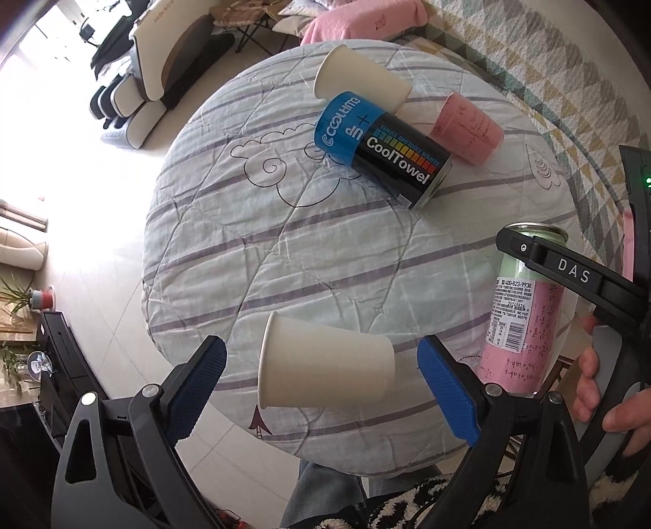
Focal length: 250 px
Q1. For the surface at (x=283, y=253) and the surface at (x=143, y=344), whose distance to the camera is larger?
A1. The surface at (x=143, y=344)

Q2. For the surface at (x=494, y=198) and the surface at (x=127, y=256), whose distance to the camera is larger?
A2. The surface at (x=127, y=256)

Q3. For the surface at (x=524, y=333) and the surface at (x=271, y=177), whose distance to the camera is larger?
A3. The surface at (x=271, y=177)

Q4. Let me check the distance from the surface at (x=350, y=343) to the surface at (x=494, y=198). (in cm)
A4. 21.4 cm

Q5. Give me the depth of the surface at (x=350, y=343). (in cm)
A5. 15.8 cm

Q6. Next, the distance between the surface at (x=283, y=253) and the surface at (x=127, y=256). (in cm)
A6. 127.7 cm

